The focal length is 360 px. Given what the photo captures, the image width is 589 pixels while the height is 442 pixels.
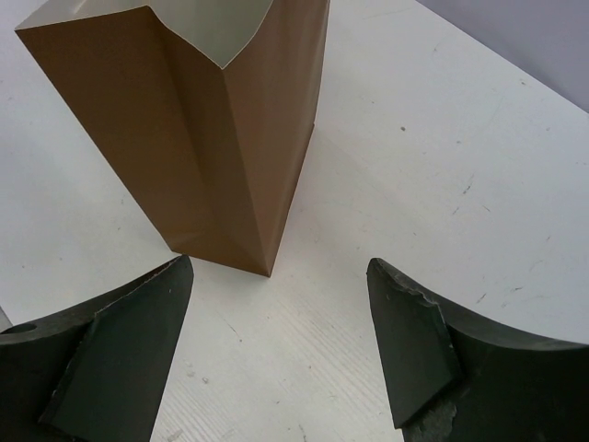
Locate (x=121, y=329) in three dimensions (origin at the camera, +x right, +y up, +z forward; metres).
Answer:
(-0.043, -0.026, 0.090)

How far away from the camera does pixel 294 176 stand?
1.282 feet

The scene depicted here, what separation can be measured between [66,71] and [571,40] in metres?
0.58

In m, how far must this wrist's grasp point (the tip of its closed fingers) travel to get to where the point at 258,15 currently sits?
0.11

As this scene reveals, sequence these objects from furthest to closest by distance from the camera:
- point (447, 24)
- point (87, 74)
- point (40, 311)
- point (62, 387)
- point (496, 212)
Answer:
point (447, 24)
point (496, 212)
point (40, 311)
point (87, 74)
point (62, 387)

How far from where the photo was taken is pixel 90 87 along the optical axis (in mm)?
178

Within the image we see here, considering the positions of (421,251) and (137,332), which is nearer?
(137,332)

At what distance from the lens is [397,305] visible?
4.29 inches

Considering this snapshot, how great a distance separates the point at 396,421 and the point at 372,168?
36.6cm

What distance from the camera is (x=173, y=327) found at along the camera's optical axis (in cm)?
12.8

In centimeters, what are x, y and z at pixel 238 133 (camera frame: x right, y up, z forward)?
(-2.8, 4.6, 17.9)

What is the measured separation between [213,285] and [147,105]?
0.23m

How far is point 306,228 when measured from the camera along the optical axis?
0.41 metres

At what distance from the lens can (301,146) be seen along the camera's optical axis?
389 mm

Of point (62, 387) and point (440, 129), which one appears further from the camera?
point (440, 129)

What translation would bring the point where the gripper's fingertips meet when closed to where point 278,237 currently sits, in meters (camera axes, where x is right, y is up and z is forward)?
(-0.011, 0.005, 0.228)

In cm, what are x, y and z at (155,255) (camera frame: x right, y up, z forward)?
(-15.0, -3.1, 38.9)

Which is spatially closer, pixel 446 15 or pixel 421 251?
pixel 421 251

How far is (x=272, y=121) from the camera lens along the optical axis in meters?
0.23

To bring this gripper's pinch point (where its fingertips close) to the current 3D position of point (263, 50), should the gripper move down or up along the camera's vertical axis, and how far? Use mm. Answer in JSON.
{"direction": "up", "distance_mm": 103}

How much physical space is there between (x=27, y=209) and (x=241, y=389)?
1.030ft

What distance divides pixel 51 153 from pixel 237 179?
34.7 cm

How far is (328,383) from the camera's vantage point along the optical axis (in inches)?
13.58

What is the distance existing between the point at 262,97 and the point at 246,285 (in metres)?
0.23

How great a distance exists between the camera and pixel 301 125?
13.68 inches

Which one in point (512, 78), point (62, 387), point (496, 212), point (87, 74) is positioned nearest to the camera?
point (62, 387)

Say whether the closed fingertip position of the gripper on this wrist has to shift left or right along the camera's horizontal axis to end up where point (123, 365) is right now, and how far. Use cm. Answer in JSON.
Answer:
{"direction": "left", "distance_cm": 3.7}
